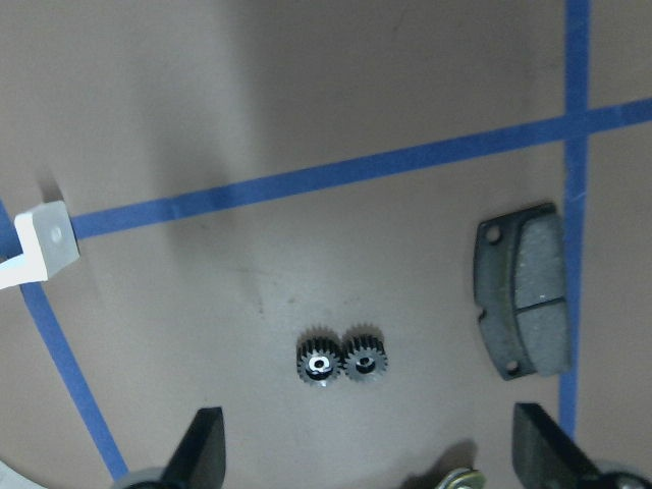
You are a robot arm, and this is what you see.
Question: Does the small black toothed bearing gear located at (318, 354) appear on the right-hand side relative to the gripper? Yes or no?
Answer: No.

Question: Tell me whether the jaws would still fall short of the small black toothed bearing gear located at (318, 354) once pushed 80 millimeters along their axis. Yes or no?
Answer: No.

